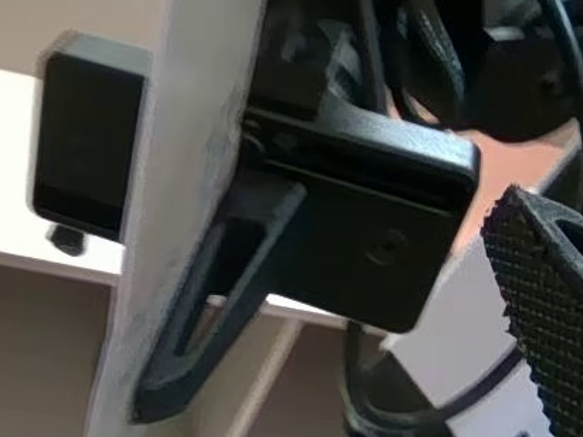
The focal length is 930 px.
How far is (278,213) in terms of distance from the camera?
23.3 cm

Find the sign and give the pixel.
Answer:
(175,169)

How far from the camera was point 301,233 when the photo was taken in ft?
0.796

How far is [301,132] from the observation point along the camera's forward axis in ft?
0.778

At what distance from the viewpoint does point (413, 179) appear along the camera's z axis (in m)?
0.243

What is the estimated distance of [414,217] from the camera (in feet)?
0.799

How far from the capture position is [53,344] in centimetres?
144.5

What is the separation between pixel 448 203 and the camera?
24.6 centimetres
